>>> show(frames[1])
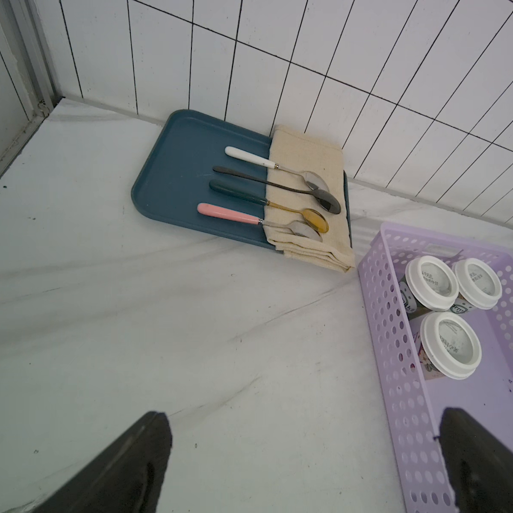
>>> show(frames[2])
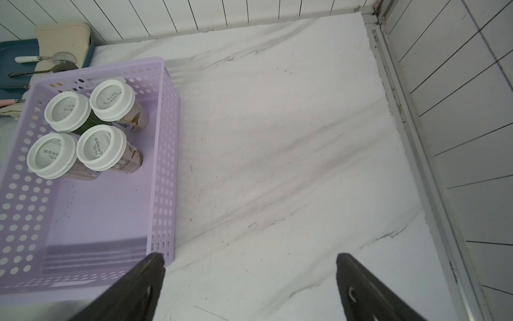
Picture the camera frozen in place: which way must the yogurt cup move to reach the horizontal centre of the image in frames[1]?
left
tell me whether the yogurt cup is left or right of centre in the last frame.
left
